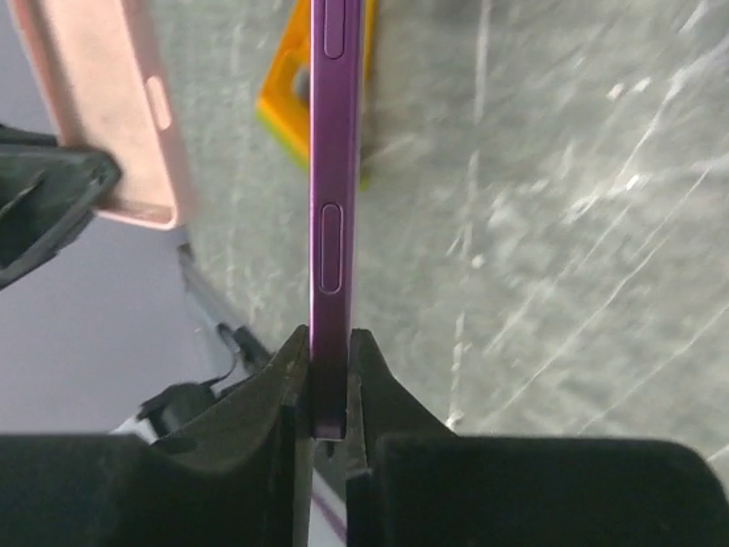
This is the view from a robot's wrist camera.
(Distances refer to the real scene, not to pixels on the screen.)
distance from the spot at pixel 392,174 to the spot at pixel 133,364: 67.1 cm
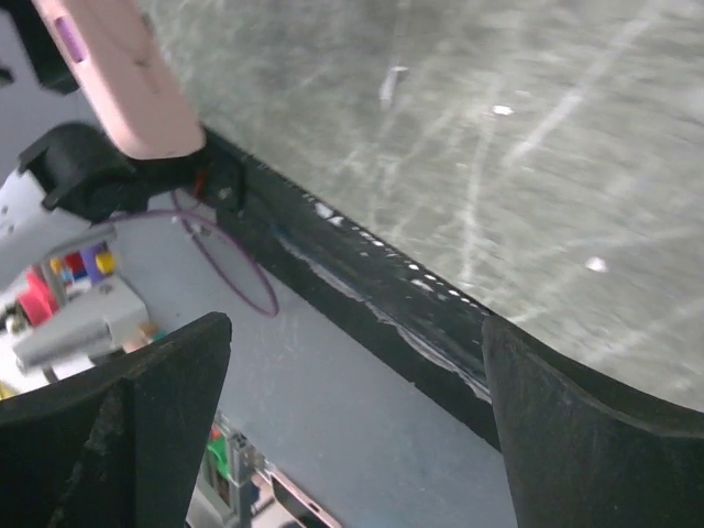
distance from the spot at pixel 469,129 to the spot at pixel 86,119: 64.4 cm
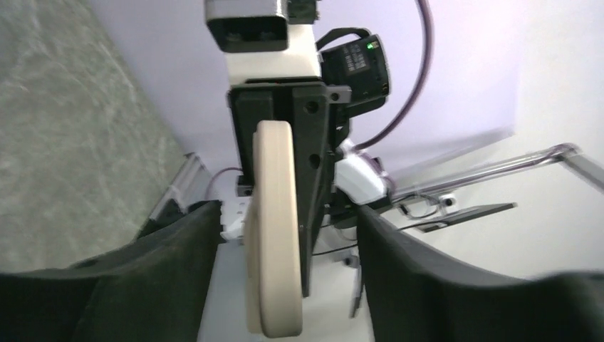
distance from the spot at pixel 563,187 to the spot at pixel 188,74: 122.6 cm
